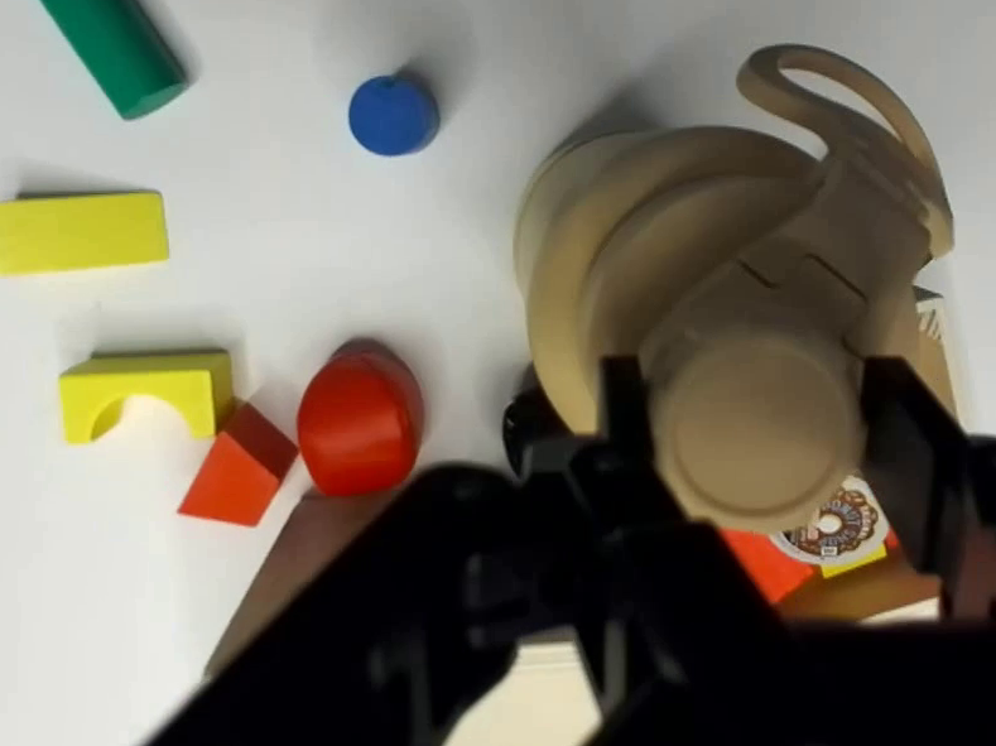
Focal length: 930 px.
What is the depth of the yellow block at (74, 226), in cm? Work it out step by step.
Actual span: about 3.0 cm
Endpoints: (72, 197), (78, 268)
Apparent span = sqrt((78 - 72)^2 + (268 - 197)^2) = 71 px
Depth = focal length * actual span / apparent span = 930 * 3.0 / 71 = 39.3 cm
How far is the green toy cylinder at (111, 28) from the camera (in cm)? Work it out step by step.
Actual span: about 3.0 cm
Endpoints: (77, 53), (140, 9)
Apparent span = sqrt((140 - 77)^2 + (53 - 9)^2) = 77 px
Depth = focal length * actual span / apparent span = 930 * 3.0 / 77 = 36.2 cm
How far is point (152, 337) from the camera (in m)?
0.41
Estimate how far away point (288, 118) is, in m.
0.40
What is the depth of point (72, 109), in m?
0.39
